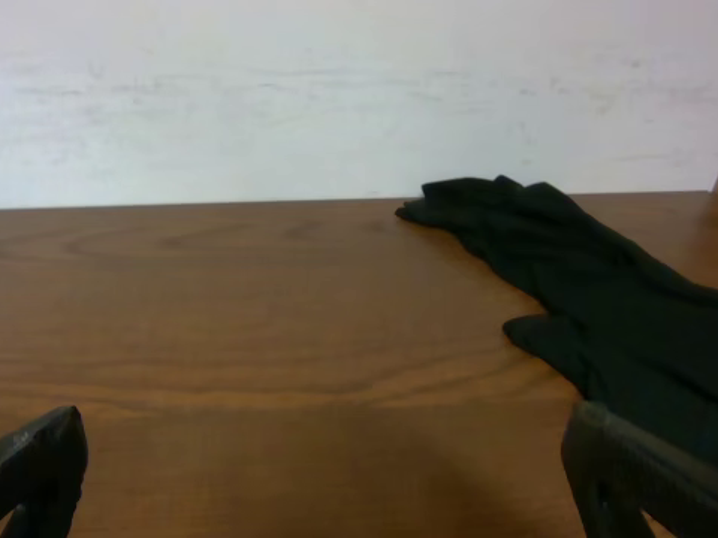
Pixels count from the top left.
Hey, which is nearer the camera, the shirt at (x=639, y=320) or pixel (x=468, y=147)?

shirt at (x=639, y=320)

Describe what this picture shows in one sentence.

A dark piece of fabric lies on the right side of a brown wood-grain table against a whitish background, with black gripper fingers at the lower left and right edges.

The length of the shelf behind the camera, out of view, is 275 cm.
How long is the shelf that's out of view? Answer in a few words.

275 cm

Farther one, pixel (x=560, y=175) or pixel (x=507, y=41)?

pixel (x=560, y=175)

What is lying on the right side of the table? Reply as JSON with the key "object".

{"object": "dark cloth, possibly a garment"}

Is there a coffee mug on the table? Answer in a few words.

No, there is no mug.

